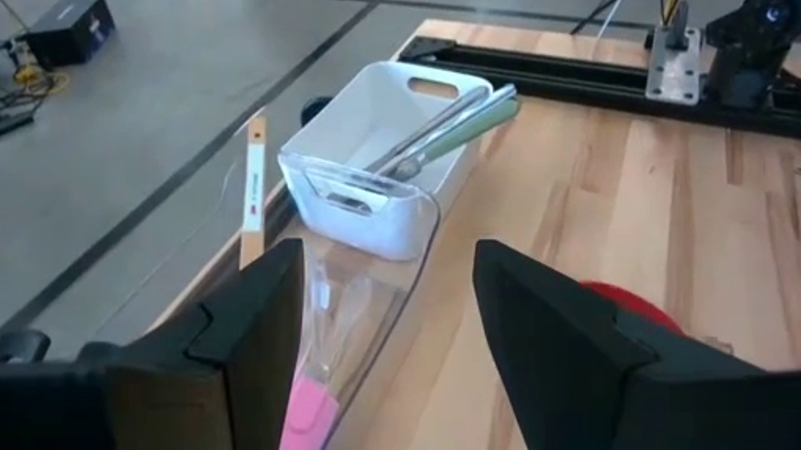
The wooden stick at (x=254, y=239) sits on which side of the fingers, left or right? Measured against the claw, the wooden stick at (x=254, y=239) lies left.
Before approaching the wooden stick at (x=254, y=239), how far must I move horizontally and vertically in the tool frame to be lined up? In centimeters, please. In the tool frame, pointing the fingers straight at the wooden stick at (x=254, y=239) calls for a shift of 7.6 centimetres to the left and 11.5 centimetres down.
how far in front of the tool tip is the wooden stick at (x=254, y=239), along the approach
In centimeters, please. Along the gripper's pointing direction, the wooden stick at (x=254, y=239) lies ahead of the fingertips by 22.9 centimetres.
